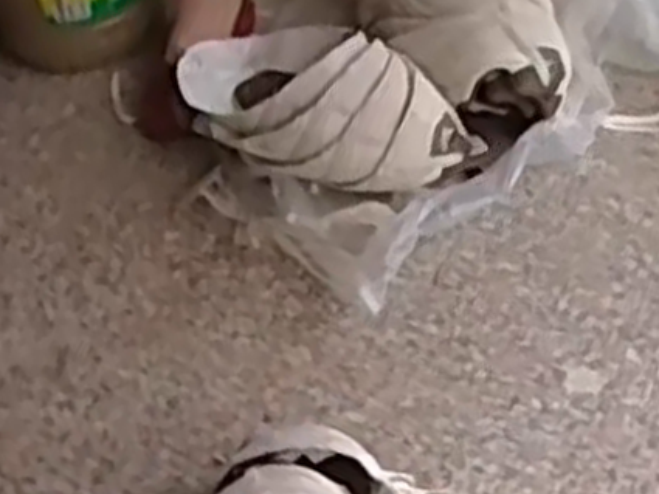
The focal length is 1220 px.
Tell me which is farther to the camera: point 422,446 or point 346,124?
point 346,124

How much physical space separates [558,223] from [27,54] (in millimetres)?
605

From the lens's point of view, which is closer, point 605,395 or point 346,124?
point 605,395

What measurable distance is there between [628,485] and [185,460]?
0.356m

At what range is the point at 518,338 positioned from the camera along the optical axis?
1.057 meters

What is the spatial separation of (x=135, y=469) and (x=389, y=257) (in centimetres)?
28.5

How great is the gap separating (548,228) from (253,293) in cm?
28.5

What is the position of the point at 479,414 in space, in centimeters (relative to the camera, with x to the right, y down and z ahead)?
(12.6, 14.0, 100.8)

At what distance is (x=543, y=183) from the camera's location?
3.927 ft

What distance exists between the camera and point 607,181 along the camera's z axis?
1197 mm

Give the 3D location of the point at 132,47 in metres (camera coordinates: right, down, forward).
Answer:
(-0.212, -0.217, 1.362)

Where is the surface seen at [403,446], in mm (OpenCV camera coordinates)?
(61, 163, 988)

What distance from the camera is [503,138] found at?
3.932 ft

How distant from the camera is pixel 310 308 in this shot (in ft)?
3.607

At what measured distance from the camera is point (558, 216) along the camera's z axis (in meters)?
1.162

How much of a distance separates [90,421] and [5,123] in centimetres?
41.7

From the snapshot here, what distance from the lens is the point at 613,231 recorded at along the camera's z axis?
1142 mm

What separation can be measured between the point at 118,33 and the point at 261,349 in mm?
461

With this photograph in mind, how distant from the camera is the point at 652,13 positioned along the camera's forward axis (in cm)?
127.4

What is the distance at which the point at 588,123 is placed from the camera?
1247 mm

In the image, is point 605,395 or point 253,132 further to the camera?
point 253,132
